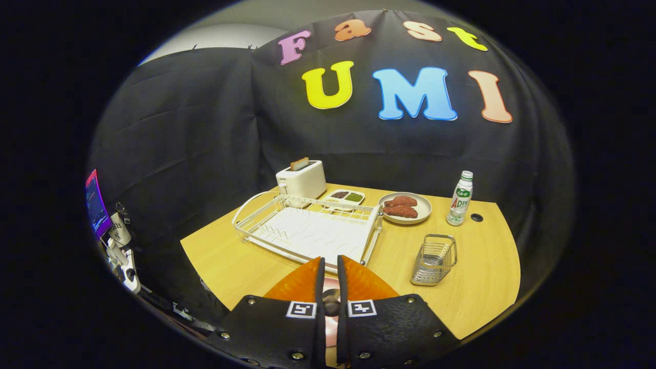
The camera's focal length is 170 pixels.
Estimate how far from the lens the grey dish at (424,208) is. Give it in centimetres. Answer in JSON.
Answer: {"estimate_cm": 55.1}
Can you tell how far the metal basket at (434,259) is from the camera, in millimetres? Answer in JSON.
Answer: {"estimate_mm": 310}
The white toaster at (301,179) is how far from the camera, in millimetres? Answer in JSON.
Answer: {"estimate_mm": 649}
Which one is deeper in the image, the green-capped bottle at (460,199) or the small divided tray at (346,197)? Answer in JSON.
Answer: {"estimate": "small divided tray"}
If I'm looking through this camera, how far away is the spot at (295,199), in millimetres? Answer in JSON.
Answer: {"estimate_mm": 638}
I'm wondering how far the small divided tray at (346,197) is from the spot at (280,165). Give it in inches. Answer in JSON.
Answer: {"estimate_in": 23.3}
